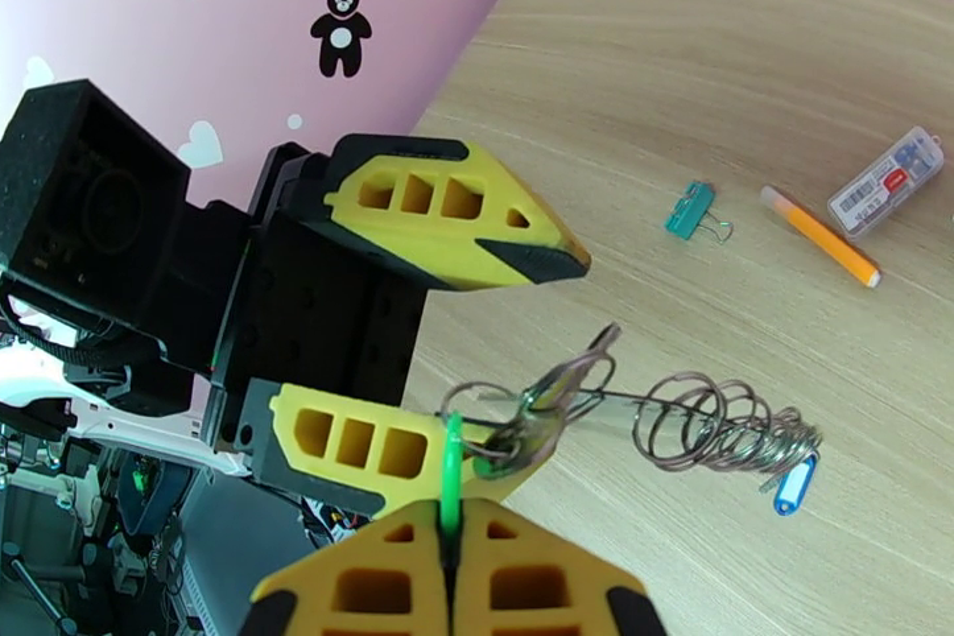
Operator: Pushing the teal binder clip rightward: does that bring it nearer the image centre?
[A] no [B] yes
Robot: A
Operator: To slip past the teal binder clip without contact, should the gripper travel along the left or right part of the frame?
[A] left [B] right
Robot: A
